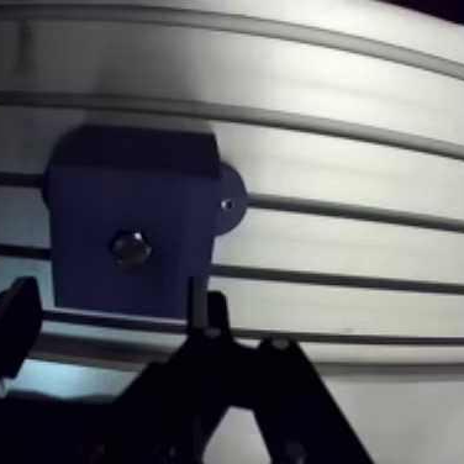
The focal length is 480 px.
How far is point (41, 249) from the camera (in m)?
0.30
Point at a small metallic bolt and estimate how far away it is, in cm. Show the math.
Position in the image: (130, 248)
Opposite edges: (119, 234), (141, 265)
Span in the image = sqrt((141 - 119)^2 + (265 - 234)^2) = 38 px
Actual span: about 1.7 cm
Distance = focal length * actual span / span in the image = 480 * 1.7 / 38 = 21.5 cm
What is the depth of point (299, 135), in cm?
25.8
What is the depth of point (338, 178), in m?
0.27
